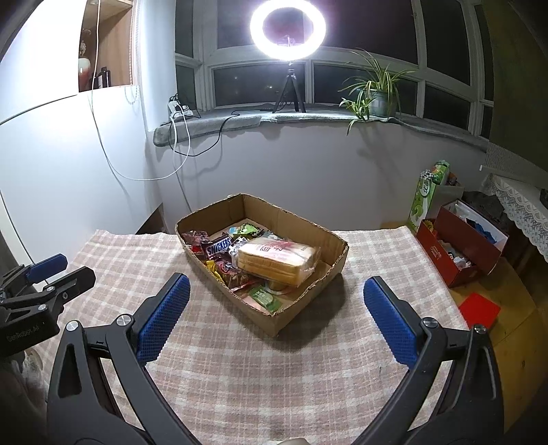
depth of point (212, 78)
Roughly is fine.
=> Estimated at 118 centimeters.
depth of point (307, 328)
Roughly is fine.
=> Estimated at 24 centimeters.
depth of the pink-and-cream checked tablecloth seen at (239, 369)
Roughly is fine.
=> Estimated at 19 centimeters.
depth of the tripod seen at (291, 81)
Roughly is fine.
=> Estimated at 64 centimeters.
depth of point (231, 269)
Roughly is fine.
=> Estimated at 29 centimeters.
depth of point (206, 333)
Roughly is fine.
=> Estimated at 24 centimeters.
